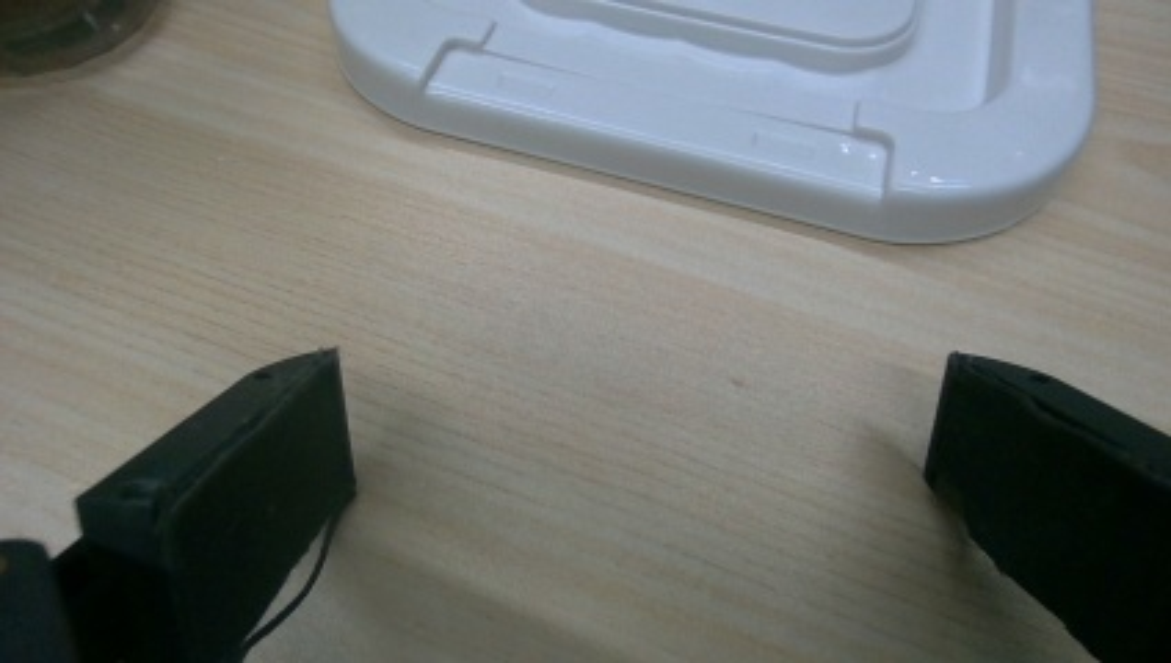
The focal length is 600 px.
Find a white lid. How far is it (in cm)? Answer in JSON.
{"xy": [876, 117], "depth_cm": 11.7}
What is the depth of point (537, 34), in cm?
13.3
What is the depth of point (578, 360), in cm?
10.6
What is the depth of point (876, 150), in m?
0.114
